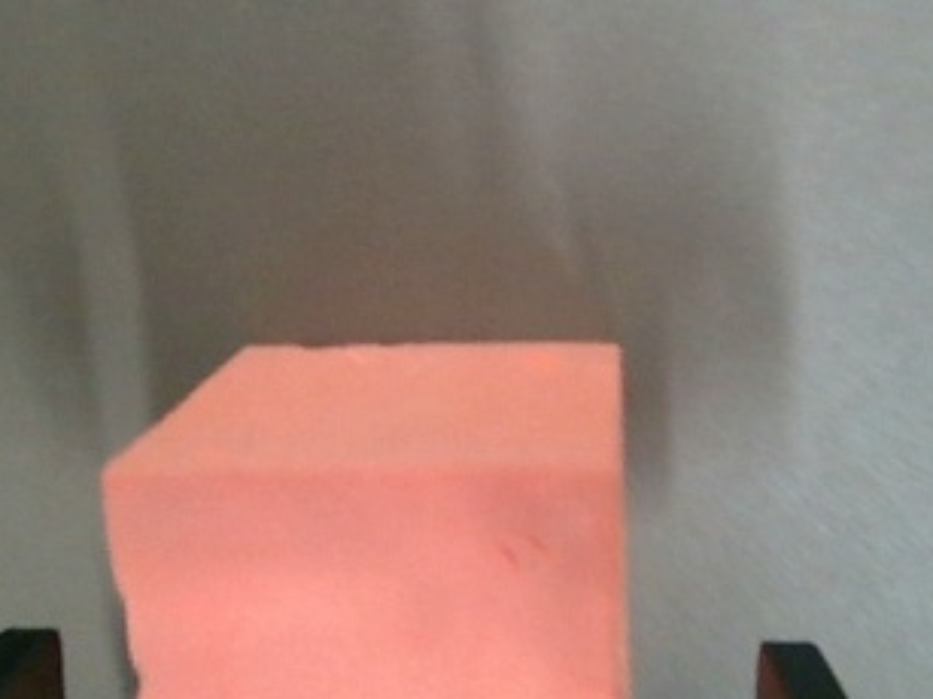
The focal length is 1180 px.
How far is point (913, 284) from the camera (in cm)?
18.5
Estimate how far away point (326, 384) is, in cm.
17.0
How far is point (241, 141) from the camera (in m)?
0.192
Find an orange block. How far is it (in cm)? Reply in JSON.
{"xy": [366, 539], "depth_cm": 13.1}
